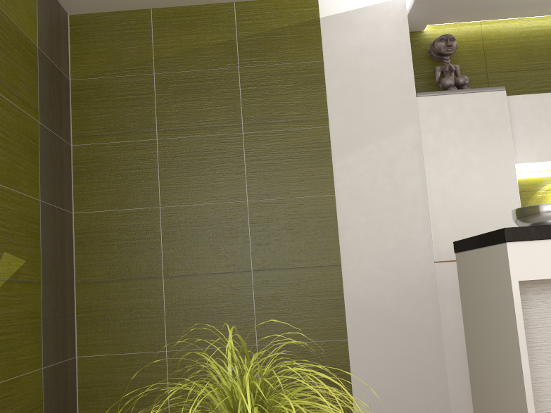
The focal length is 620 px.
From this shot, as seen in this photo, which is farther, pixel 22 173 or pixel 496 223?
pixel 496 223

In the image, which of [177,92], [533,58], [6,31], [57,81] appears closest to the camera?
[6,31]

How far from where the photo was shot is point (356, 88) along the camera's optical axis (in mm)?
3791

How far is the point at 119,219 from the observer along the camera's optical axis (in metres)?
3.68

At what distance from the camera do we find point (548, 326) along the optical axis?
2480 millimetres

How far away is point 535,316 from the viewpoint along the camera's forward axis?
2486mm

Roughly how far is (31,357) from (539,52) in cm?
371

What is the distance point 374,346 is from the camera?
11.8 ft

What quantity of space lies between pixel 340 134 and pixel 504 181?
1.00 metres

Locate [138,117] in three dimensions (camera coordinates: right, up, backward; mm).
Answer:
(-835, 540, -3762)

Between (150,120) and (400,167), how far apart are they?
1522 mm

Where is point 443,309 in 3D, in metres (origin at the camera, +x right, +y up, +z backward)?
(0.96, -0.59, -3.62)

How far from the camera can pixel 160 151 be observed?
3733 millimetres

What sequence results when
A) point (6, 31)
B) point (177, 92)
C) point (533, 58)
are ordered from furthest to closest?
point (533, 58), point (177, 92), point (6, 31)

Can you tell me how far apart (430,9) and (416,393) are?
2.36 metres

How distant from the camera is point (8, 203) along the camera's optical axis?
276 cm

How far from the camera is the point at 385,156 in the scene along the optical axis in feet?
12.3

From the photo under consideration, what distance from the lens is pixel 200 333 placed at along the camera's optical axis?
3590 millimetres

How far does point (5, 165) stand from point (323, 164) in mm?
1780

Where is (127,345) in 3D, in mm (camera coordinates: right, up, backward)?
(-853, -800, -3580)

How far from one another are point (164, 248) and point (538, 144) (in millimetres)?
2362

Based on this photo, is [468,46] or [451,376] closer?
[451,376]

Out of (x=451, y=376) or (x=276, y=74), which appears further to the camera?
(x=276, y=74)
